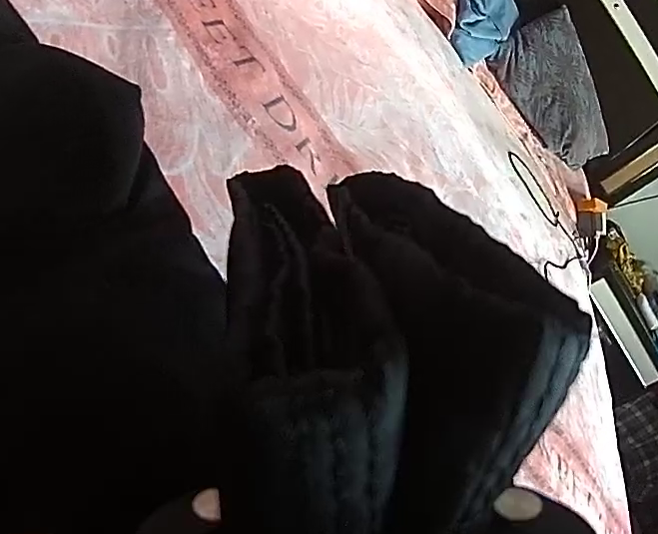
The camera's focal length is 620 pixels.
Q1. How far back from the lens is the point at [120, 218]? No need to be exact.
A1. 25 cm

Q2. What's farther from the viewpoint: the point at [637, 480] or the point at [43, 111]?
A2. The point at [637, 480]

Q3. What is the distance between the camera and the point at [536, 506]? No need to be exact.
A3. 9 cm

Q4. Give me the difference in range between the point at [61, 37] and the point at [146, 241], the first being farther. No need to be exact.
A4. 7 cm

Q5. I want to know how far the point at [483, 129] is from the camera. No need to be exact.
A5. 115 cm

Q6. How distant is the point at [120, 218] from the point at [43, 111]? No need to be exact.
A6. 6 cm

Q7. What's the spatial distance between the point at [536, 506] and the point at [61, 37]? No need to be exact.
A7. 34 cm

